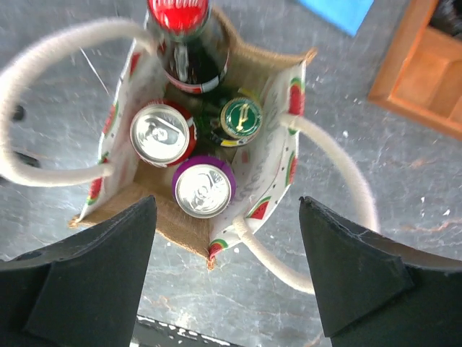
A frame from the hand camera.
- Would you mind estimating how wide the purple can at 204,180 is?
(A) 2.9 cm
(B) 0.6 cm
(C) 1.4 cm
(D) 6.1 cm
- D
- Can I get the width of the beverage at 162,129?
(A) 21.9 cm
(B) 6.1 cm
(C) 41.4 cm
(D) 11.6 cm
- B
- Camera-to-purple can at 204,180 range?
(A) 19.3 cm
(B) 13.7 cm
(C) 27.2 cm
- C
